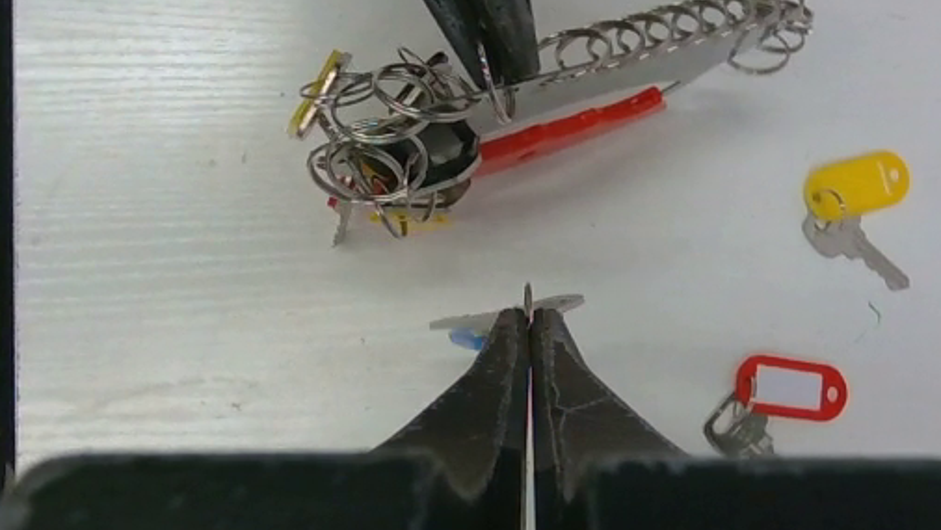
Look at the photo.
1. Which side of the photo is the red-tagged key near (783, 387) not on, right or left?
Left.
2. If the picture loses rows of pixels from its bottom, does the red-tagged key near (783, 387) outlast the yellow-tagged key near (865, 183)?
No.
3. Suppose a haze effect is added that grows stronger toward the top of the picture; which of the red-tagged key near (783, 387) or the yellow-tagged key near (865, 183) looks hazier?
The yellow-tagged key.
